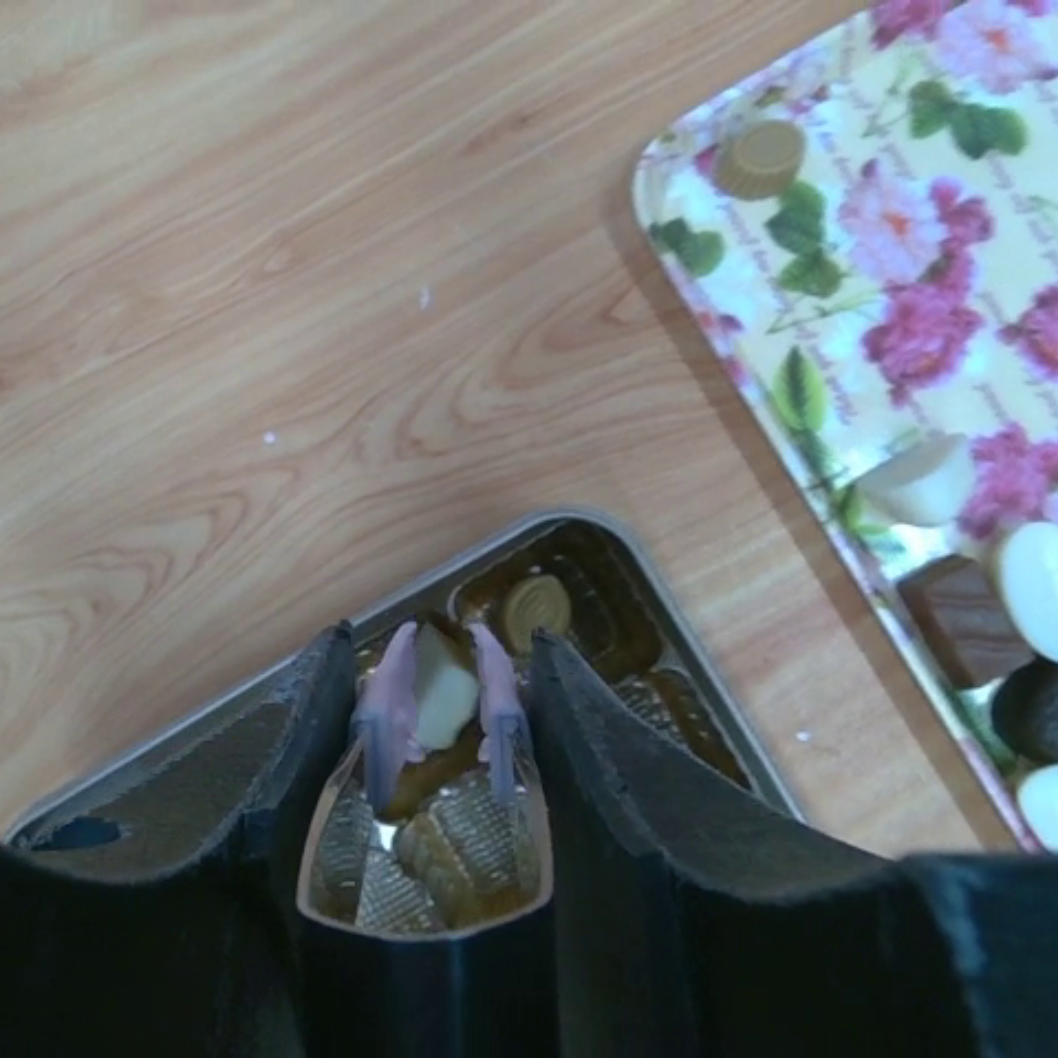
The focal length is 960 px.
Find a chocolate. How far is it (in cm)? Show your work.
Pixel: (968, 633)
Edge pixels: (929, 564), (997, 678)
Apparent size = sqrt((997 - 929)**2 + (678 - 564)**2) = 133 px
True size ~ 3.6 cm
Depth = focal length * true size / apparent size = 960 * 3.6 / 133 = 26.0 cm
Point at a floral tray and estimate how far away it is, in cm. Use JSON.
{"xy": [1048, 270], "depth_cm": 28.1}
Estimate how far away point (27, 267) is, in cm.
30.1
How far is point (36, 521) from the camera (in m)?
0.296
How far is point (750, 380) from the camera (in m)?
0.273
